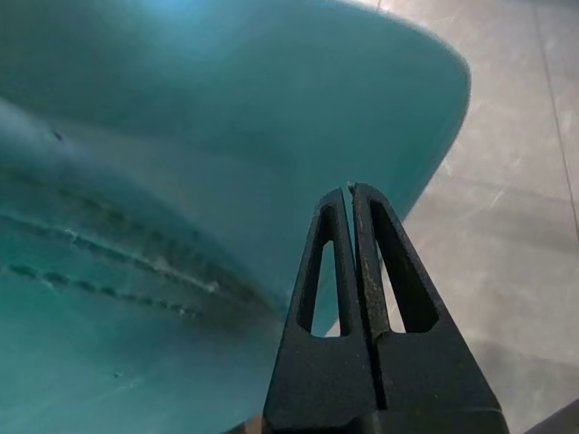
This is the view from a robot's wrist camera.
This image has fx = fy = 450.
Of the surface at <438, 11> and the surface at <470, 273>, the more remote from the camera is the surface at <438, 11>.
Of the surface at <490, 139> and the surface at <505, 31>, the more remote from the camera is the surface at <505, 31>.
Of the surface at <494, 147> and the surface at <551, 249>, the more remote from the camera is the surface at <494, 147>.
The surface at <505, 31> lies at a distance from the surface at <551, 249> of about 0.98 m.
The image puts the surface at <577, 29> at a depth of 1.59 m.
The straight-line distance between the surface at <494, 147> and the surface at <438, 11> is 0.75 m.
